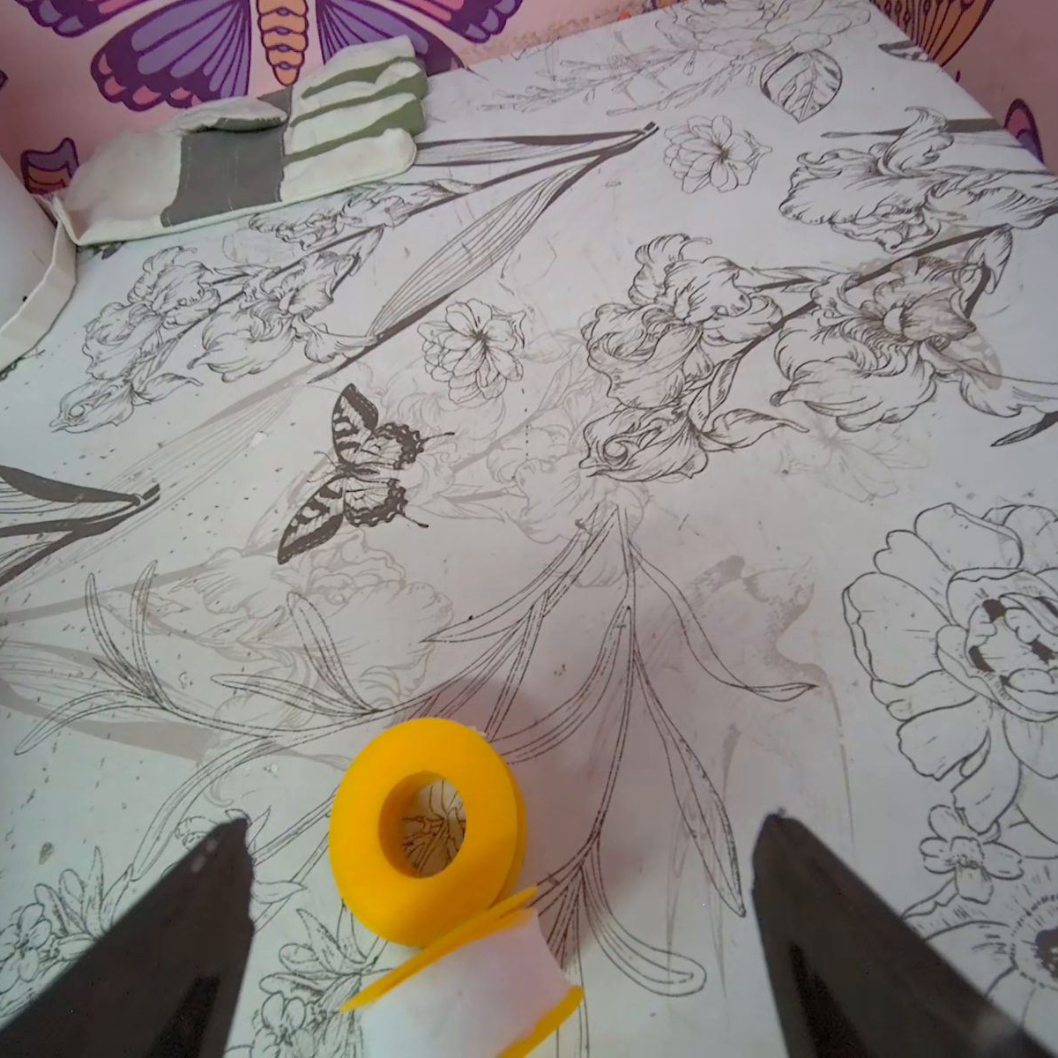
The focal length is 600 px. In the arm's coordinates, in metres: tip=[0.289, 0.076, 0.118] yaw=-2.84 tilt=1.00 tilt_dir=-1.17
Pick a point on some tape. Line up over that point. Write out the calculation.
Tape: pixel (479, 997)
Where the gripper would land: (561, 877)
Gap right in the picture ≈ -0.016 m
Gap up in the picture ≈ -0.023 m
Picture right, in the arm's axes = (cos(yaw), sin(yaw)) = (cos(-2.84), sin(-2.84)) = (-0.955, -0.297)
Picture up, in the arm's axes = (-sin(yaw), cos(yaw)) = (0.297, -0.955)
Move = gap right × picture right + gap up × picture up = -0.016 × (-0.955, -0.297) + (-0.023) × (0.297, -0.955) = (0.008, 0.027) m
New position = tip + move = (0.289, 0.076) + (0.008, 0.027) = (0.297, 0.103) m
Distance to move = √(0.008² + 0.027²) = 0.028 m
Lined up before moving (within 0.02 m)? 0.028 ≥ 0.02, so no
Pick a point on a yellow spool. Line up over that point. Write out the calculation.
Yellow spool: pixel (408, 909)
Where the gripper would land: (561, 877)
Gap right in the picture ≈ -0.042 m
Gap up in the picture ≈ -0.008 m
Picture right, in the arm's axes = (cos(yaw), sin(yaw)) = (cos(-2.84), sin(-2.84)) = (-0.955, -0.297)
Picture up, in the arm's axes = (-sin(yaw), cos(yaw)) = (0.297, -0.955)
Move = gap right × picture right + gap up × picture up = -0.042 × (-0.955, -0.297) + (-0.008) × (0.297, -0.955) = (0.038, 0.020) m
New position = tip + move = (0.289, 0.076) + (0.038, 0.020) = (0.327, 0.096) m
Distance to move = √(0.038² + 0.020²) = 0.043 m
Lined up before moving (within 0.02 m)? 0.043 ≥ 0.02, so no
